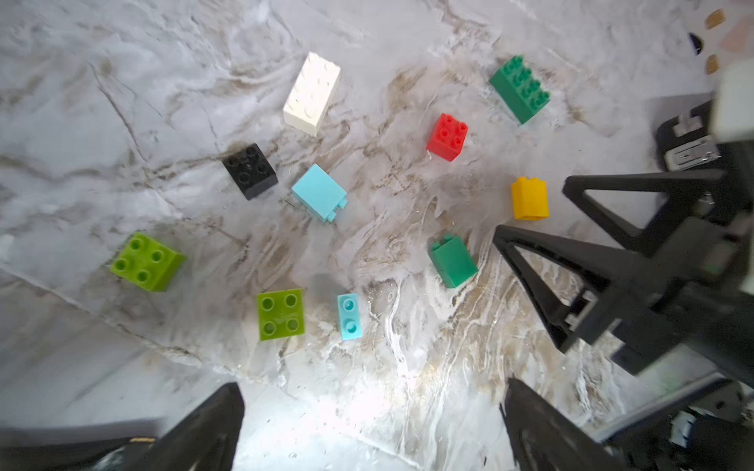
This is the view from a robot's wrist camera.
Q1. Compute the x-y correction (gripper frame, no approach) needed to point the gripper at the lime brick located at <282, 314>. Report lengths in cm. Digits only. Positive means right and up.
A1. [-6.6, -4.2]

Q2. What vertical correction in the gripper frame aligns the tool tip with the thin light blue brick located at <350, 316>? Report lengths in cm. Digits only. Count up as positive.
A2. -5.0

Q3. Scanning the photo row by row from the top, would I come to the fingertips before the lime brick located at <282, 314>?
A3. no

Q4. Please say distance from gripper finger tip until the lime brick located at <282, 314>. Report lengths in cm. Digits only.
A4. 11.8

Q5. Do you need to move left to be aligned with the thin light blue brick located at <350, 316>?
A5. yes

